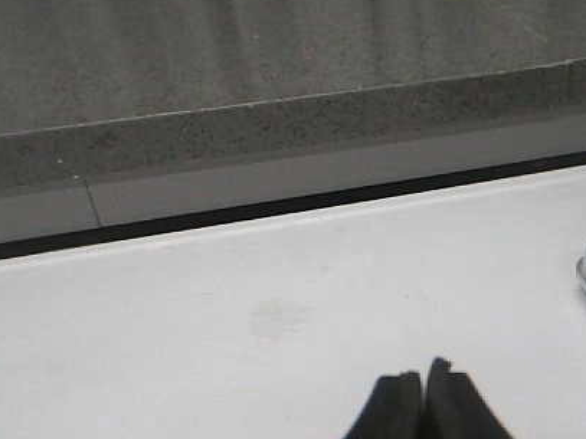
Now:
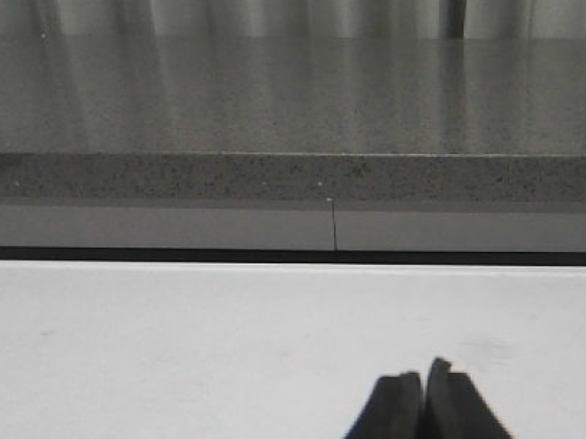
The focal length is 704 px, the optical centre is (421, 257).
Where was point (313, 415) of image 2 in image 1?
[94, 435]
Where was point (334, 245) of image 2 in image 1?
[98, 222]
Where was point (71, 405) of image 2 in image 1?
out of view
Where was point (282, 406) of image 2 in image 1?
[58, 433]
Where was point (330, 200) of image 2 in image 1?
[78, 177]
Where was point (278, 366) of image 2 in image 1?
[48, 384]
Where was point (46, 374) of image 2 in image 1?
out of view
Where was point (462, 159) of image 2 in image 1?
[220, 111]
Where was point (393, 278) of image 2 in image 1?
[172, 249]
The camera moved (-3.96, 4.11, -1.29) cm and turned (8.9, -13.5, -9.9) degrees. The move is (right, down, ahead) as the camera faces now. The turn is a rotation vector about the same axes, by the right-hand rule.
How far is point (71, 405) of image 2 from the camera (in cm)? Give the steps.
Match in image 1: out of view, so can't triangulate
Estimated depth ≈ 42.1 cm
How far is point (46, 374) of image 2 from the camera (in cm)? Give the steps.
Match in image 1: out of view, so can't triangulate
Estimated depth ≈ 44.9 cm
